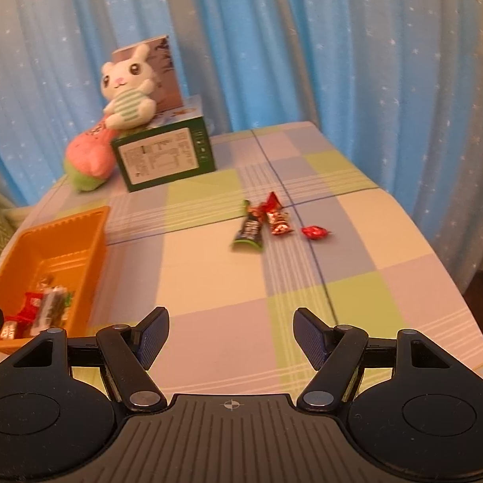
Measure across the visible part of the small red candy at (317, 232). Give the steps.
True size ≈ 3.9 cm
Edges: (302, 232), (329, 232)
Apparent size = 329 - 302 = 27 px
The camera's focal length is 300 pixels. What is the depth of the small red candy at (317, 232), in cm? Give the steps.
Depth = focal length * true size / apparent size = 300 * 3.9 / 27 = 43.3 cm
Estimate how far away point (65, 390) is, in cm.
5.4
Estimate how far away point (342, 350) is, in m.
0.076
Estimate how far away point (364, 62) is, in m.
0.669
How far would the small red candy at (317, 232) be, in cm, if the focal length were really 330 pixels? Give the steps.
Depth = focal length * true size / apparent size = 330 * 3.9 / 27 = 47.7 cm
